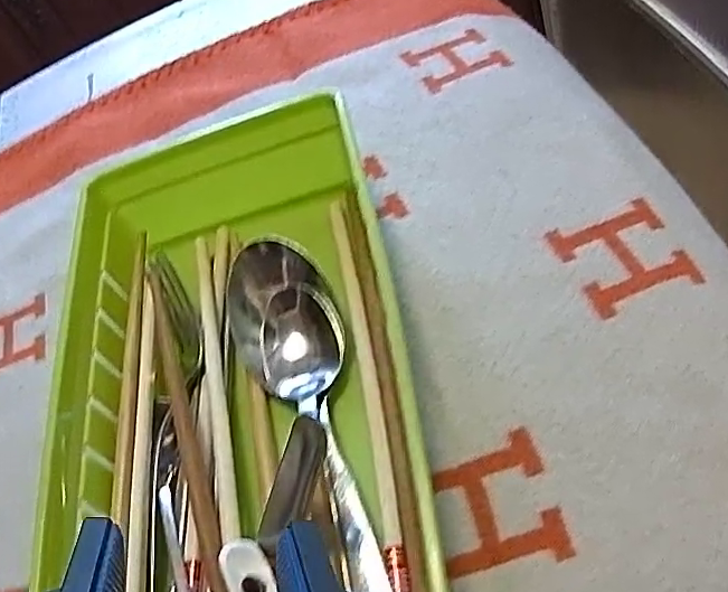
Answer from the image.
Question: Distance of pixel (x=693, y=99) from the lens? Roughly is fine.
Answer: ~720 millimeters

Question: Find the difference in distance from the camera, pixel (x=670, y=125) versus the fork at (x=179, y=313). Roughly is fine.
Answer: ~557 millimeters

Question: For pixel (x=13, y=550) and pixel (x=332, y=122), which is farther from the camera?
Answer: pixel (x=332, y=122)

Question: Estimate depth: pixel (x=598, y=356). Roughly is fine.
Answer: ~223 millimeters

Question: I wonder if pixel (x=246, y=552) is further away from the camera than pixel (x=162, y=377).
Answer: no

